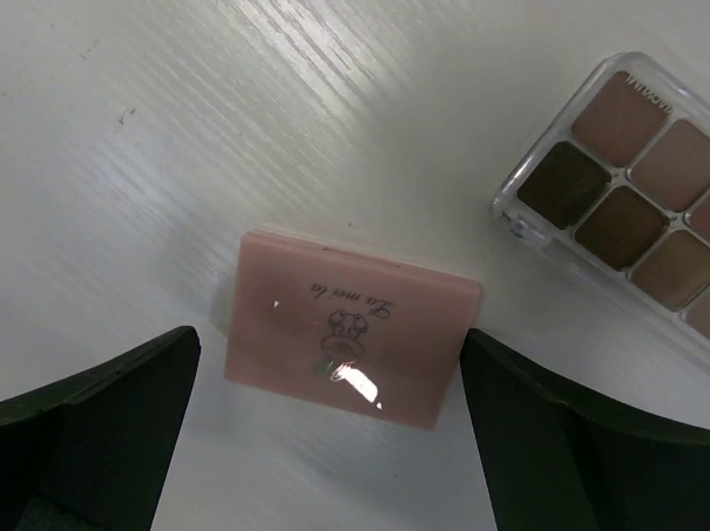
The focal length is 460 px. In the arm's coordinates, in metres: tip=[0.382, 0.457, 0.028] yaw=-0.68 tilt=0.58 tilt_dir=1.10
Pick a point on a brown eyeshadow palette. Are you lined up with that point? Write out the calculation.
Brown eyeshadow palette: pixel (609, 192)
Where the gripper would land: (326, 336)
Offset right in the image ≈ 0.078 m
Offset up in the image ≈ 0.048 m
Image right, in the arm's axes = (cos(yaw), sin(yaw)) = (cos(-0.68), sin(-0.68)) = (0.778, -0.629)
Image up, in the arm's axes = (-sin(yaw), cos(yaw)) = (0.629, 0.778)
Move = offset right · image right + offset up · image up = 0.078 · (0.778, -0.629) + 0.048 · (0.629, 0.778) = (0.091, -0.012) m
Target = tip + move = (0.382, 0.457) + (0.091, -0.012) = (0.473, 0.445) m
Length of the move = √(0.091² + (-0.012)²) = 0.092 m
Lined up (within 0.02 m)? 0.092 ≥ 0.02, so no
